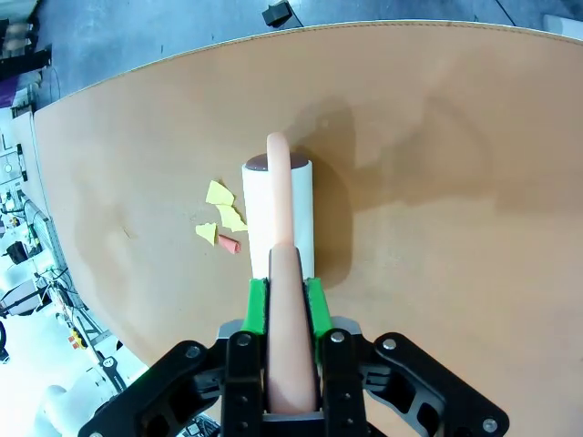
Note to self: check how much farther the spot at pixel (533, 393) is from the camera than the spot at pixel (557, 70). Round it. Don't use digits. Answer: six centimetres
